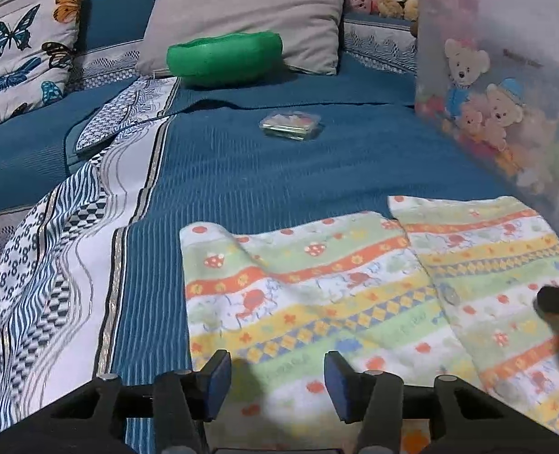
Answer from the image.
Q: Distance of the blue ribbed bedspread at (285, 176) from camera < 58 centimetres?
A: yes
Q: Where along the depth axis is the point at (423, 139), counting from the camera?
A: From the lens, the point at (423, 139) is about 42.1 centimetres away.
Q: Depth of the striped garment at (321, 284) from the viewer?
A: The striped garment at (321, 284) has a depth from the camera of 20.5 centimetres.
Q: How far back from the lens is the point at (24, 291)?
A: The point at (24, 291) has a depth from the camera of 20.8 centimetres.
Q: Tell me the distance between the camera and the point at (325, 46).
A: The distance between the lens and the point at (325, 46) is 85.2 centimetres.
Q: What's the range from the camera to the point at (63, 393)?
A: The point at (63, 393) is at a depth of 14.1 centimetres.
